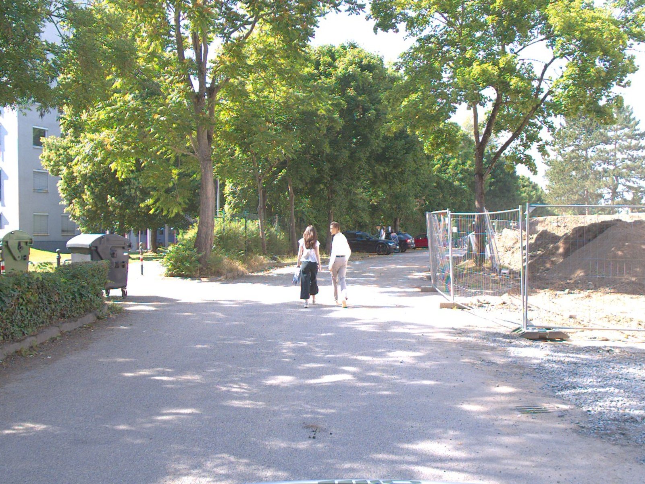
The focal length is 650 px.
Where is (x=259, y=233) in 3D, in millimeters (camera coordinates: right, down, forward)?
(-2800, -373, 29073)

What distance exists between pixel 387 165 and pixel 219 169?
1303cm

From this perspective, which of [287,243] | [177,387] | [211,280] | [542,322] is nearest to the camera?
[177,387]

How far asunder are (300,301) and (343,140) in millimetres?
19719

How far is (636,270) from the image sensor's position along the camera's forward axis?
18.8m

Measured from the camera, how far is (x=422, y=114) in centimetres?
2152

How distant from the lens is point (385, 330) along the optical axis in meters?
10.6

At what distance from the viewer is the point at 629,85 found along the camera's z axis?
57.9 ft

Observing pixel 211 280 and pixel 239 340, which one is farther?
pixel 211 280

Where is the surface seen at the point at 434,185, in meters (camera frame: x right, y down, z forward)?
(11.67, -5.61, 67.51)

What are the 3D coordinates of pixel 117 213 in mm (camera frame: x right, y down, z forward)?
(-10811, -1443, 34552)

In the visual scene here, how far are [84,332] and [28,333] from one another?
51.1 inches

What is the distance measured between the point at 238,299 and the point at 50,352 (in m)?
7.03

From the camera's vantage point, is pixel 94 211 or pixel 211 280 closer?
pixel 211 280

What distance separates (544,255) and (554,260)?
20.7 inches

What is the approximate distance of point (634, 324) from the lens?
10863 millimetres

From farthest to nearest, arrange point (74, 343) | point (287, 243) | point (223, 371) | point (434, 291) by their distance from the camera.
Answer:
1. point (287, 243)
2. point (434, 291)
3. point (74, 343)
4. point (223, 371)

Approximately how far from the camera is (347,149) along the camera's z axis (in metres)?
31.4

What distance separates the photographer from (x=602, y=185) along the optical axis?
72.7 metres

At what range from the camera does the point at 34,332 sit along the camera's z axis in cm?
878

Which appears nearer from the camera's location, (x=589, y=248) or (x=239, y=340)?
(x=239, y=340)

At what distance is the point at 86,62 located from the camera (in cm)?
957

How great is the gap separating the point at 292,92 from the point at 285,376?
16.7 metres
